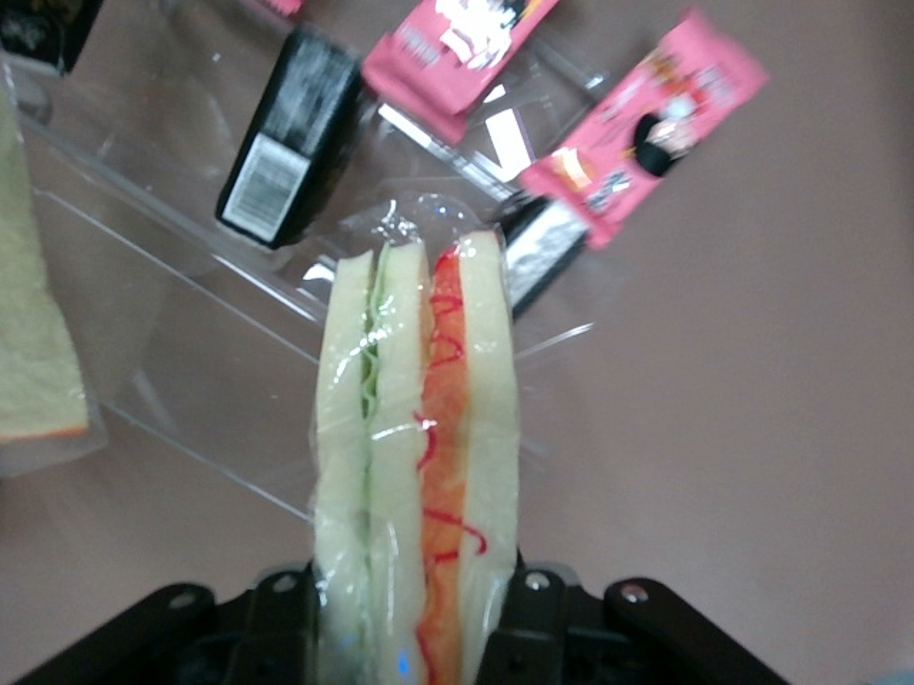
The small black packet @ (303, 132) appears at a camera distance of 189 mm.
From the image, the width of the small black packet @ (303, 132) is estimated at 36 mm.
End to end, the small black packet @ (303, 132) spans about 73 mm.
